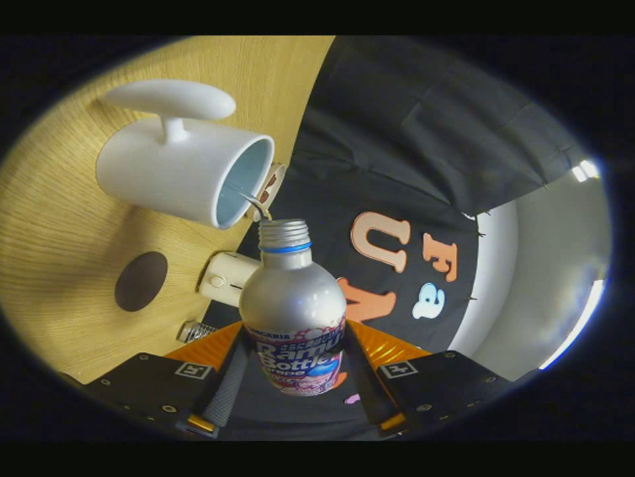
- If I'm looking through this camera, how far away is the white cup at (179, 165), in inches? Number only.
= 2.9
- How far off is the dark round coaster at (141, 281) from whoever took this picture, in inches? Number only.
= 7.1
- In terms of depth, which comes first from the camera: the spot at pixel (210, 185) or the spot at pixel (299, 240)?
= spot at pixel (210, 185)
- In terms of depth, which comes first from the camera: the spot at pixel (307, 317) or the spot at pixel (149, 244)?
= spot at pixel (307, 317)
- Depth estimate for the silver bottle at (295, 305), please. I need it in inches. Number only.
= 3.9
- What's the camera's distance to the spot at pixel (309, 310), in inches? Number only.
= 4.0
- Work out how far the spot at pixel (421, 286) is from the camera's viewpoint. I need it in inches. Number only.
= 32.0
